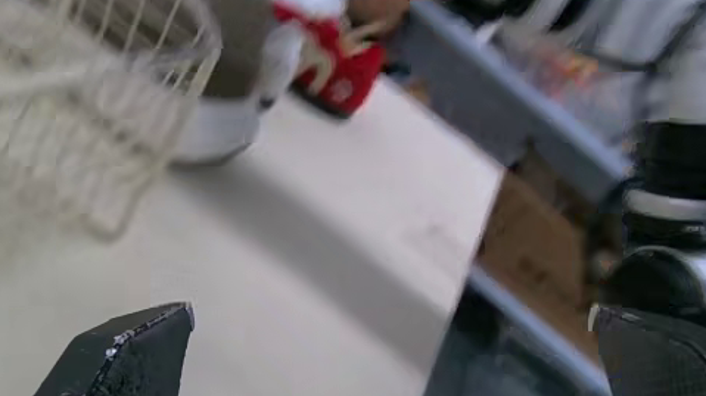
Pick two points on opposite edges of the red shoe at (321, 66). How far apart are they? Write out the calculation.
Actual size ≈ 7.3 cm
Opposite edges: (313, 104), (332, 20)
Apparent size = √((332 - 313)² + (104 - 20)²) = 86 px
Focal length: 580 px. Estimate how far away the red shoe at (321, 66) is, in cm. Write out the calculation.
Depth = focal length · actual size / apparent size = 580 · 7.3 / 86 = 49.2 cm
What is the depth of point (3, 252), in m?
0.243
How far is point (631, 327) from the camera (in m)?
0.092
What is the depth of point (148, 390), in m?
0.080
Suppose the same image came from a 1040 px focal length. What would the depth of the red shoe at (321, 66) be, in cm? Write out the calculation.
Depth = focal length · actual size / apparent size = 1040 · 7.3 / 86 = 88.3 cm
